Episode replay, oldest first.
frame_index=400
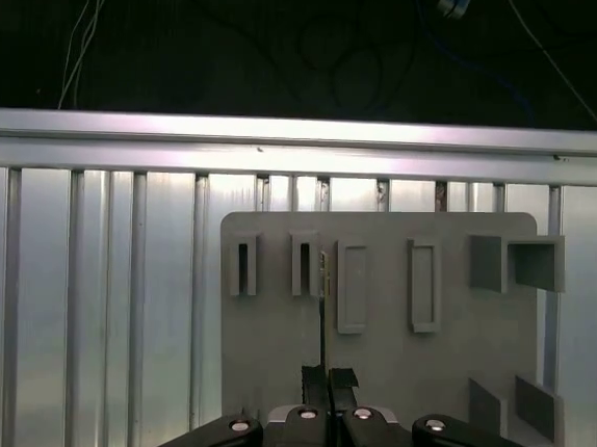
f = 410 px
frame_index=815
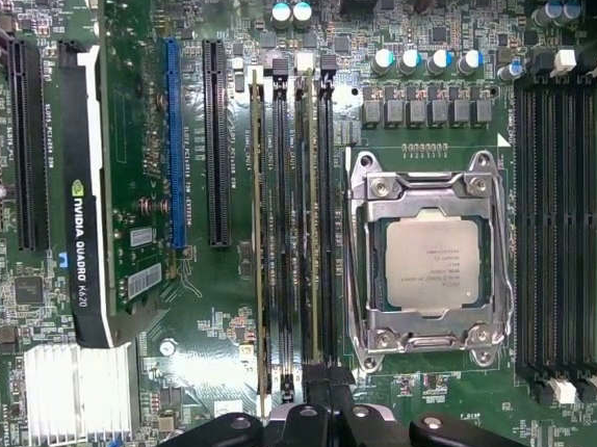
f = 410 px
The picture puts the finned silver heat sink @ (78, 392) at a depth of 177 millimetres.
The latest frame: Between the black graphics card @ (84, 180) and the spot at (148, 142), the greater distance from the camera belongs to the spot at (148, 142).
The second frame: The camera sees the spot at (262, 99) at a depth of 185 millimetres.
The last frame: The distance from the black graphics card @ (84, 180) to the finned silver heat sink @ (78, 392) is 110 millimetres.
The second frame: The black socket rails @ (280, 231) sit 188 millimetres from the camera.
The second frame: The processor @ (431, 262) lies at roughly 186 millimetres from the camera.
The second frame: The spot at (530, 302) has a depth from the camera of 194 millimetres.
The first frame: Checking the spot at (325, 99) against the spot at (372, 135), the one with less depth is the spot at (372, 135).
